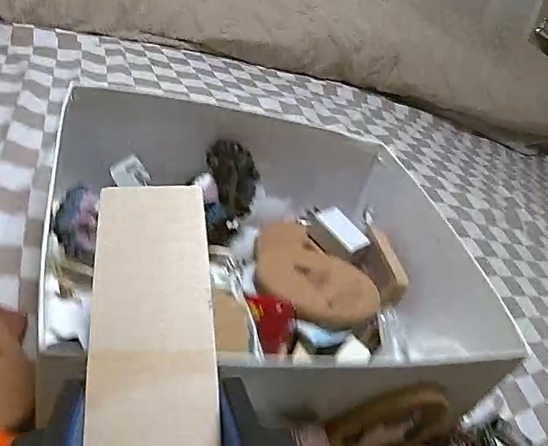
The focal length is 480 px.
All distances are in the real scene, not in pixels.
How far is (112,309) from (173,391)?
28 mm

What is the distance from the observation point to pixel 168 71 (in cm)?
73.0

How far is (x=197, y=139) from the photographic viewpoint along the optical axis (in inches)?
16.06

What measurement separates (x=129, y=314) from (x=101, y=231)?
0.097 feet

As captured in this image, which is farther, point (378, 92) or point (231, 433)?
point (378, 92)

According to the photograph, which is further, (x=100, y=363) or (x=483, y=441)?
(x=483, y=441)

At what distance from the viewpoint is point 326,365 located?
8.28 inches

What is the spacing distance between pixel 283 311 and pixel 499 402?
27.9cm

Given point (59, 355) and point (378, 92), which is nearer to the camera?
point (59, 355)

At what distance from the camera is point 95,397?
101 millimetres

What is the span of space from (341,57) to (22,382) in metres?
0.885

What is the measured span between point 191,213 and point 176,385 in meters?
0.055

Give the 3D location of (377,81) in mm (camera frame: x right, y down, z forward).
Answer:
(238, -306, 1004)

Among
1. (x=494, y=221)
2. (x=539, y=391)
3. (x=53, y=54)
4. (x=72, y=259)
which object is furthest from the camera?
(x=494, y=221)

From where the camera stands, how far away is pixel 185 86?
698 mm

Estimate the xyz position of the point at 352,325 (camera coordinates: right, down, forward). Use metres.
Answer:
(0.055, 0.068, 0.317)

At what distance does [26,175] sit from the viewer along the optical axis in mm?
411

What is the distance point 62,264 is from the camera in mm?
318

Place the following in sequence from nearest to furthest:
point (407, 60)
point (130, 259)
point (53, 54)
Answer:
point (130, 259), point (53, 54), point (407, 60)

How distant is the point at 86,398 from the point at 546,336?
621 mm

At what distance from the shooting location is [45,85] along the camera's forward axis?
555mm

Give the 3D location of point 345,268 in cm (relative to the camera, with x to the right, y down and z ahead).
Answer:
(5.7, 3.5, 37.5)

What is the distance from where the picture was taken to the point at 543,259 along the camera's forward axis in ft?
2.429
